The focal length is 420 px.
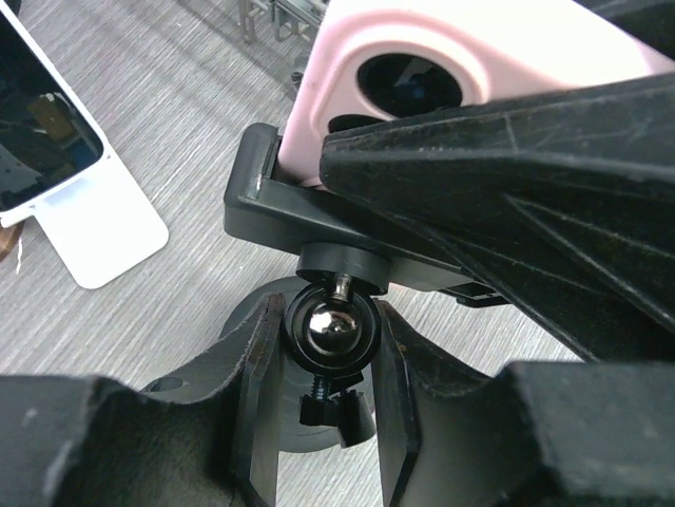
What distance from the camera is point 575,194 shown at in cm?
5.4

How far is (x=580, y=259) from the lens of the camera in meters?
0.064

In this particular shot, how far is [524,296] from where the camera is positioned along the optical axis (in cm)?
8.2

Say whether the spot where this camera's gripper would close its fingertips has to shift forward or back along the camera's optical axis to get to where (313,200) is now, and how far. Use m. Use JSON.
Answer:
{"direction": "back", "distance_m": 0.049}

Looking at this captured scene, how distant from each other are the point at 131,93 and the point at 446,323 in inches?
11.31

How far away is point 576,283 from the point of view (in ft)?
0.255

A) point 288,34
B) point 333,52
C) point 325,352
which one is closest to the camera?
point 333,52

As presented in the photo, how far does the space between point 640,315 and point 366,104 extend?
2.43 inches

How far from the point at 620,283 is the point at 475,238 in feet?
0.083

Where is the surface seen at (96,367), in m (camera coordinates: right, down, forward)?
(-0.155, 0.071, 0.263)

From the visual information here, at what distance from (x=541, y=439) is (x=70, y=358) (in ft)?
0.991

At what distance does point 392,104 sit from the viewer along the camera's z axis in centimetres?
6.7

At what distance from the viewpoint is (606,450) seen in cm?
3.1

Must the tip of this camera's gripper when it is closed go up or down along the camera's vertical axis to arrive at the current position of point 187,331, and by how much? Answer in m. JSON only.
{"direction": "down", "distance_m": 0.032}

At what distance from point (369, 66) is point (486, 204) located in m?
0.028

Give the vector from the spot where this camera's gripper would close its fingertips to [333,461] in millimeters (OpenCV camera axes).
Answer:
(0, 114, 116)

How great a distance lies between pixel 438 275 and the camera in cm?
11.8

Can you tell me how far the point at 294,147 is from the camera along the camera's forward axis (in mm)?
90

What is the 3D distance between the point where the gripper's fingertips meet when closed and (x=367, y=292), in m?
0.035

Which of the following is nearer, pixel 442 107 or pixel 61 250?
pixel 442 107

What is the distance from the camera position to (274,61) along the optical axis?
326mm

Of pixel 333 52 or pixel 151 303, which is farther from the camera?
pixel 151 303

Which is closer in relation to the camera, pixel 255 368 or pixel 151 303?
pixel 255 368

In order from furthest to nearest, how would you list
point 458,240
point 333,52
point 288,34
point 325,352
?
point 288,34 > point 325,352 > point 458,240 > point 333,52

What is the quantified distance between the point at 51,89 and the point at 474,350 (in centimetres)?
29.7

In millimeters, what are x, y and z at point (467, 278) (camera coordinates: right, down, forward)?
(37, 6, 117)

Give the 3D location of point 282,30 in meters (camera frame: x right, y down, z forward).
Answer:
(-0.046, -0.183, 0.334)
